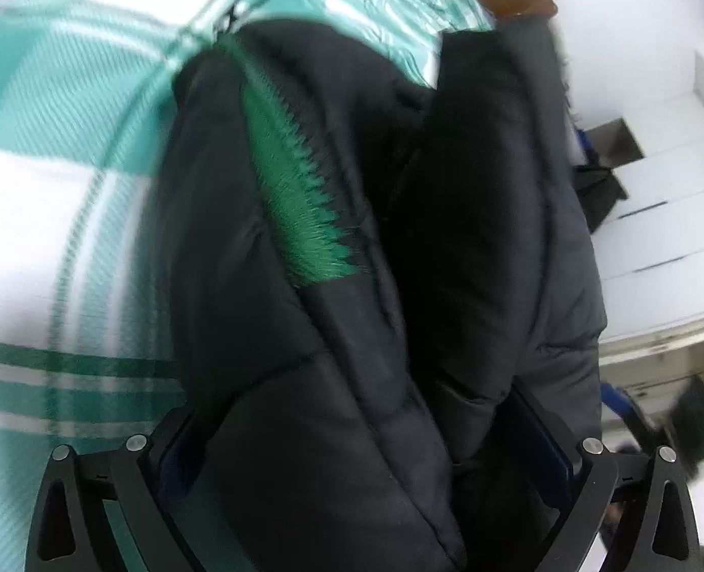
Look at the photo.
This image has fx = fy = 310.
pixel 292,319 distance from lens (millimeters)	68
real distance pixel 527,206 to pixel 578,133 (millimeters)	2970
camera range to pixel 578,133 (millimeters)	1939
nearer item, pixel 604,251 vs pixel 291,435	pixel 291,435
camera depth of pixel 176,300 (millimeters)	73
